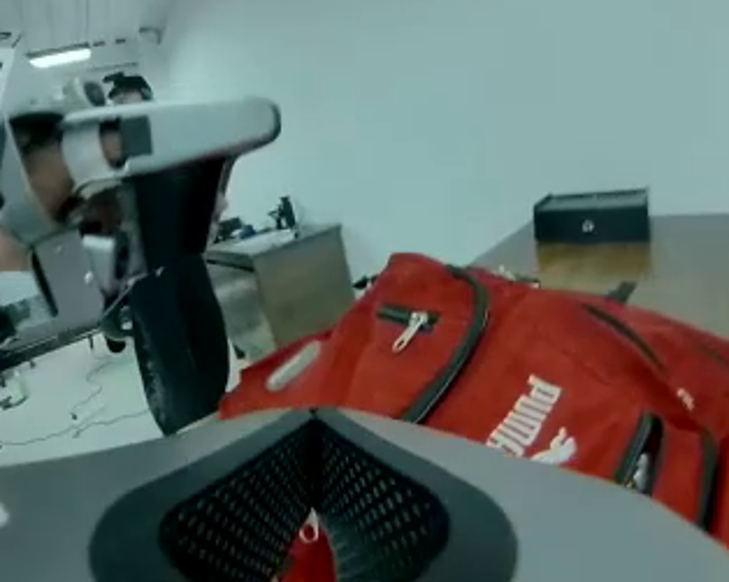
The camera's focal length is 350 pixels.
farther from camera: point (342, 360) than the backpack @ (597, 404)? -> yes
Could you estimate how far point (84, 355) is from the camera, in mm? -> 2511 millimetres
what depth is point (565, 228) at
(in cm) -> 70.2 centimetres
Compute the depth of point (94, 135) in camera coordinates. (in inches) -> 4.8 inches
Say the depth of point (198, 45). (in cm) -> 202.3 centimetres
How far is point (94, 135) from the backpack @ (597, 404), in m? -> 0.310 metres
